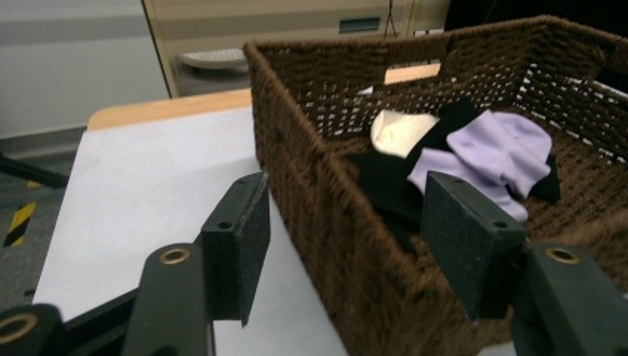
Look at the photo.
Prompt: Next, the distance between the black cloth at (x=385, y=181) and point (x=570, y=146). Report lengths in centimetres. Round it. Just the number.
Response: 26

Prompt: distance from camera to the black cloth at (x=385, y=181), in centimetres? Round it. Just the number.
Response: 31

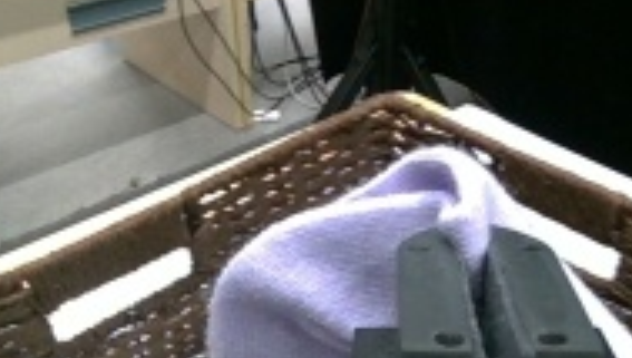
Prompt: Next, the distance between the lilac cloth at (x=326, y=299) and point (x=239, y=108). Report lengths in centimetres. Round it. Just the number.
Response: 184

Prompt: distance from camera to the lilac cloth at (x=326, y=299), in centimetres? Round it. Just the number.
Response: 13

